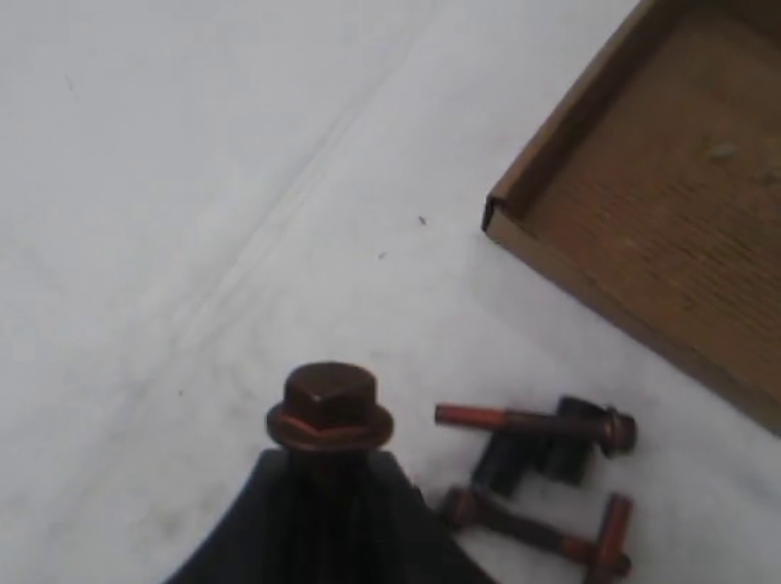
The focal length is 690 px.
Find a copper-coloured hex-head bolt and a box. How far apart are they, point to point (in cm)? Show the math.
Copper-coloured hex-head bolt: pixel (326, 412), depth ~ 10.9 cm
Box: pixel (641, 198), depth ~ 30.7 cm
Offset across the image ~ 15.3 cm
Depth offset = 30.7 - 10.9 = 19.8 cm
Total distance = sqrt(offset across the image**2 + depth offset**2) = sqrt(15.3**2 + 19.8**2) = 25.0 cm
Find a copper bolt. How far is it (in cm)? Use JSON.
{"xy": [465, 508], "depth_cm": 27.6}
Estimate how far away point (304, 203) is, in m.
0.33
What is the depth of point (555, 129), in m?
0.28
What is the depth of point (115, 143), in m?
0.35
